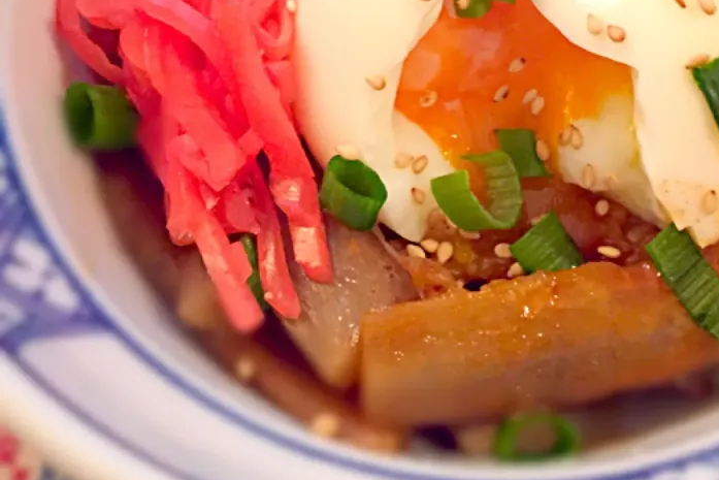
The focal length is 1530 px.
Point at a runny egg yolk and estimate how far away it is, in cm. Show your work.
Position in the image: (502, 69)
Edge pixels: (406, 61), (631, 80)
Size in the image = √((631 − 406)² + (80 − 61)²) = 226 px
True size ≈ 3.2 cm
Distance from the camera = focal length × true size / size in the image = 1530 × 3.2 / 226 = 21.7 cm
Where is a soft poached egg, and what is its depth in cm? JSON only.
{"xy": [559, 45], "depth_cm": 21.8}
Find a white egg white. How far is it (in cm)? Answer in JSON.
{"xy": [383, 35], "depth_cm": 21.2}
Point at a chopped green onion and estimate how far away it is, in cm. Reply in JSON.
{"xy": [703, 290], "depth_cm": 20.9}
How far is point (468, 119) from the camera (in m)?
0.22
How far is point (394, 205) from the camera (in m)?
0.21
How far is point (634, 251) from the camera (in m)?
0.22
